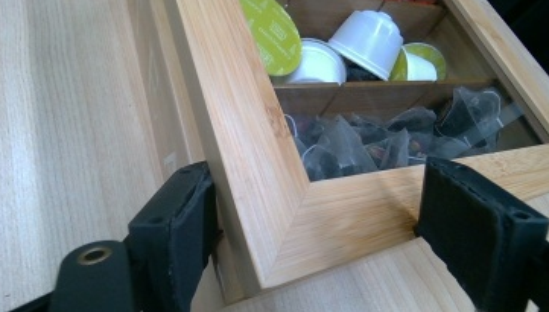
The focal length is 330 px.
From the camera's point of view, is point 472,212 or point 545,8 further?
point 545,8

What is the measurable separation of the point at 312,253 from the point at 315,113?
0.098 meters

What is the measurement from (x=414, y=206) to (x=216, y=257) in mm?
64

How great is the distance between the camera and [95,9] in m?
0.226

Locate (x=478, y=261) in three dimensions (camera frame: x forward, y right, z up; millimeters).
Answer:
(72, 46, -24)

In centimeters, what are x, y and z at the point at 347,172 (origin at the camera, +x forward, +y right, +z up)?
(13.3, 3.0, -0.7)

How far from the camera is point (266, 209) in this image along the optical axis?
0.278ft

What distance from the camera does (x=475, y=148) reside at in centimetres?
19.6

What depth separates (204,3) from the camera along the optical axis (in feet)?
0.379

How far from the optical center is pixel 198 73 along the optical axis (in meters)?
0.096

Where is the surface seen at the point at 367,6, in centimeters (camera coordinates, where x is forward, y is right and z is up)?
(21.6, 6.2, 9.9)

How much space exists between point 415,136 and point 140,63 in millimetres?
178

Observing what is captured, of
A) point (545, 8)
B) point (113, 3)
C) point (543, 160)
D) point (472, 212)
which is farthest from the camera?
point (545, 8)

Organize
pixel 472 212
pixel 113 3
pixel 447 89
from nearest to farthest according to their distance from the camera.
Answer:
1. pixel 472 212
2. pixel 447 89
3. pixel 113 3

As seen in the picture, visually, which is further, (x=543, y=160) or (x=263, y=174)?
(x=543, y=160)

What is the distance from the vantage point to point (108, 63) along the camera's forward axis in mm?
210

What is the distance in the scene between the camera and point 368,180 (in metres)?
0.103

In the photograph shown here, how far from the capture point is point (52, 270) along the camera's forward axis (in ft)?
0.487

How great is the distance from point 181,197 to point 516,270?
7.3cm

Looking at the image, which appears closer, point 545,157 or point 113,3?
point 545,157

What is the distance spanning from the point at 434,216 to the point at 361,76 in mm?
134

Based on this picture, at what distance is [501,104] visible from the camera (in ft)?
0.676
